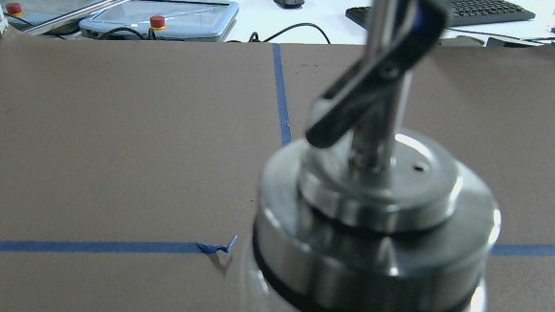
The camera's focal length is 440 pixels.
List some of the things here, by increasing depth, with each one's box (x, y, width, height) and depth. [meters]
red push button: [149, 15, 17, 15], 0.862 m
red push button: [6, 3, 17, 12], 0.916 m

